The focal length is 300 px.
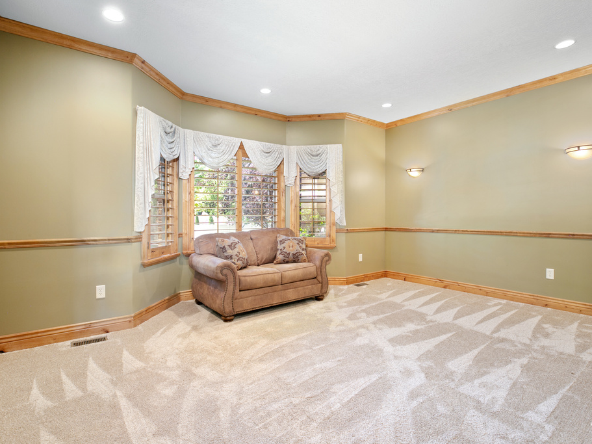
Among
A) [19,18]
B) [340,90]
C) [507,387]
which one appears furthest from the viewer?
[340,90]

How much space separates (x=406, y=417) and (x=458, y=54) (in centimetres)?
328

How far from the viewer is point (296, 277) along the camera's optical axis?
376cm

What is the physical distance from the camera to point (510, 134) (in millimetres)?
4037

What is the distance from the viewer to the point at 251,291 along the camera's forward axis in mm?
3377

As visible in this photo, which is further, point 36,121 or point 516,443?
point 36,121

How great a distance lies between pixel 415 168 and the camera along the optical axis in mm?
4978

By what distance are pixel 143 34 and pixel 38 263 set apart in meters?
2.25

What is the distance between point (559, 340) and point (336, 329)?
1967mm

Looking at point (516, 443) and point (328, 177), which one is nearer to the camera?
point (516, 443)

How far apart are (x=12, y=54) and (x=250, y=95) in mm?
2394

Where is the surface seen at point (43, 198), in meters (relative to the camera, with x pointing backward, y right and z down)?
(-2.63, -2.24, -0.21)

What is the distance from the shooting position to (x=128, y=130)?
119 inches

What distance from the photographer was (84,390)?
6.38ft

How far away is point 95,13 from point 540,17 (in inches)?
143

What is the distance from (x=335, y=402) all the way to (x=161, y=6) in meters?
3.10

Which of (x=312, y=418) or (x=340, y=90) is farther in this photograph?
(x=340, y=90)

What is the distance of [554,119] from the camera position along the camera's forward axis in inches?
145

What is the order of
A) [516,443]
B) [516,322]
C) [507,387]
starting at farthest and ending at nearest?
1. [516,322]
2. [507,387]
3. [516,443]

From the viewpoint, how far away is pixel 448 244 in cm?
470

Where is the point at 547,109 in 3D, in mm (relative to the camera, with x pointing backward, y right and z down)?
(-3745, 3012, -1348)

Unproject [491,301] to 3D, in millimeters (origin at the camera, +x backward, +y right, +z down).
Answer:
(-4021, 2528, 1028)

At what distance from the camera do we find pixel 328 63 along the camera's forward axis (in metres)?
3.27
